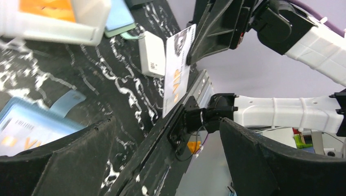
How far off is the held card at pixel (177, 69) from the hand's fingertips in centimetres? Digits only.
5.3
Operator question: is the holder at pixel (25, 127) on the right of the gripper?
No
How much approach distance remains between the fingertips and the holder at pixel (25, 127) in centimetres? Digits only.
2.2
